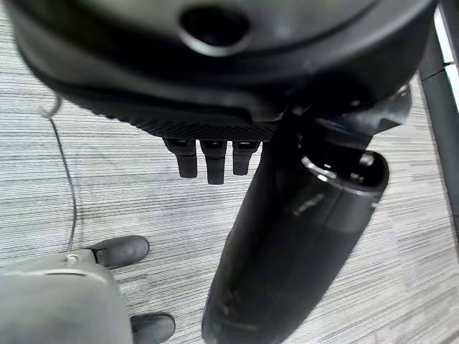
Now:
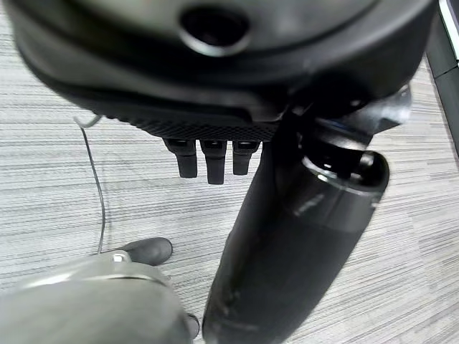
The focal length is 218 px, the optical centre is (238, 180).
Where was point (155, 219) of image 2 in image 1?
[132, 216]
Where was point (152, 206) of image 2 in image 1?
[129, 203]
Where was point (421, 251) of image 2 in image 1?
[399, 250]
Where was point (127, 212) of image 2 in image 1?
[101, 209]
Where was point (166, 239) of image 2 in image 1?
[143, 237]
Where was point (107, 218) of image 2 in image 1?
[79, 214]
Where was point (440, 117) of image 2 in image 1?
[425, 119]
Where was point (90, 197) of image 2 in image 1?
[62, 192]
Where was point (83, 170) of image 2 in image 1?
[55, 164]
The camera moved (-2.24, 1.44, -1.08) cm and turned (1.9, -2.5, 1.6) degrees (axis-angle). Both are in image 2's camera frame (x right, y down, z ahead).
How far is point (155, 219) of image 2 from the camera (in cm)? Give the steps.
Same point in image 1: (132, 216)
Lens distortion: small
Without the rotation = (132, 216) rotated by (-1.9, 2.5, -1.6) degrees = (144, 225)
Shift in x = 144 - 155 = -11 px
Pixels from centre = 144 - 238 = -94 px
Depth = (focal length * move right - pixels from centre * move ahead) / shift = (218 * (-2.24) - (-94) * (-1.08)) / (-11) = (-488.32 - 101.52) / (-11) = -589.84 / (-11) = 53.6 cm
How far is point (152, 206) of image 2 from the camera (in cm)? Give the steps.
Same point in image 1: (129, 203)
Lens distortion: small
Without the rotation = (129, 203) rotated by (-1.9, 2.5, -1.6) degrees = (141, 213)
Shift in x = 141 - 152 = -11 px
Pixels from centre = 141 - 238 = -97 px
Depth = (focal length * move right - pixels from centre * move ahead) / shift = (218 * (-2.24) - (-97) * (-1.08)) / (-11) = (-488.32 - 104.76) / (-11) = -593.08 / (-11) = 53.9 cm
